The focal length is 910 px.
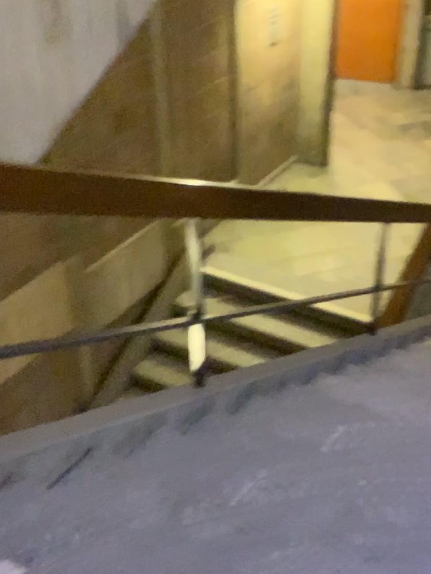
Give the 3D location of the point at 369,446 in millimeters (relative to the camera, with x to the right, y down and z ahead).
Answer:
(577, 598, 3375)

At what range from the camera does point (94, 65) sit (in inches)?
104

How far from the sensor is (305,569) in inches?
90.4

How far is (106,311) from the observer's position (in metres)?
2.84

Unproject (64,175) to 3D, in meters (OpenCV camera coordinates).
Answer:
(-0.39, -0.29, 2.34)

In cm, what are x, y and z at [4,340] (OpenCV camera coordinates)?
(-57, 15, 247)

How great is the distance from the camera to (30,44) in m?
2.38

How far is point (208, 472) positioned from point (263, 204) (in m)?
0.96

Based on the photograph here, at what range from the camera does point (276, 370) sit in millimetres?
3986

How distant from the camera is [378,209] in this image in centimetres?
389

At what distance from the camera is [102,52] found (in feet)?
8.69

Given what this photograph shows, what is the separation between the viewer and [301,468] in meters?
3.02

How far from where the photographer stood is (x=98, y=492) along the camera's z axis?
8.24 feet

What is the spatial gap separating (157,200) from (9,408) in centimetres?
76

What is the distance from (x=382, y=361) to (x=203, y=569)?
273cm
